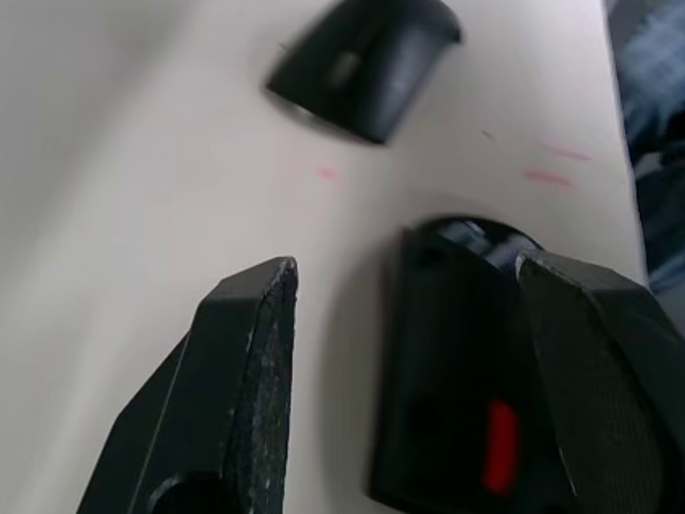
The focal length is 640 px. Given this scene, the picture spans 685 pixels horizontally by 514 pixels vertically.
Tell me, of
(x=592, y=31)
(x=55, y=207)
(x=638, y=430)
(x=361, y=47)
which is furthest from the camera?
(x=592, y=31)

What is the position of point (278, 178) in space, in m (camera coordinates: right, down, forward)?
(-0.022, -0.027, 0.220)

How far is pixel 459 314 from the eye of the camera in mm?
173

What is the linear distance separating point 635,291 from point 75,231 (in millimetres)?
160

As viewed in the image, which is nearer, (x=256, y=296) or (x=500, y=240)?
(x=256, y=296)

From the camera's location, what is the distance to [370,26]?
10.04 inches

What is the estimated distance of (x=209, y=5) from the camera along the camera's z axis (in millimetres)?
280

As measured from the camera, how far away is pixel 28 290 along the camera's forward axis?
17.3 cm

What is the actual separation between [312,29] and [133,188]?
0.351 ft

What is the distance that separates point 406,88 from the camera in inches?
9.96

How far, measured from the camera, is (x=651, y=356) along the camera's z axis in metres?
0.067

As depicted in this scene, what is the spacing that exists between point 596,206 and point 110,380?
0.185 meters

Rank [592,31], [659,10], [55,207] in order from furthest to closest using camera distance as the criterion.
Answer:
[659,10], [592,31], [55,207]

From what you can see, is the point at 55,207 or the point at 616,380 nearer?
the point at 616,380

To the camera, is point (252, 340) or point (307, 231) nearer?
point (252, 340)

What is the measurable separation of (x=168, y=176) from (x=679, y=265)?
0.767 meters

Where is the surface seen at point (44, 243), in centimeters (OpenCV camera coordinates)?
(-8.6, -0.4, 18.3)

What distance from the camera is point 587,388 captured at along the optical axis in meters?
0.077

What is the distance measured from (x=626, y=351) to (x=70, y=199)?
0.173 meters

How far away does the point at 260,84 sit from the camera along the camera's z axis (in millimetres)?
250

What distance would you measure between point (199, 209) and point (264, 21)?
0.390 feet

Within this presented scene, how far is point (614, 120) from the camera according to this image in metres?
0.286

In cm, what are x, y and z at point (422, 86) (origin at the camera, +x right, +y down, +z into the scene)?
(3.4, -7.4, 27.2)
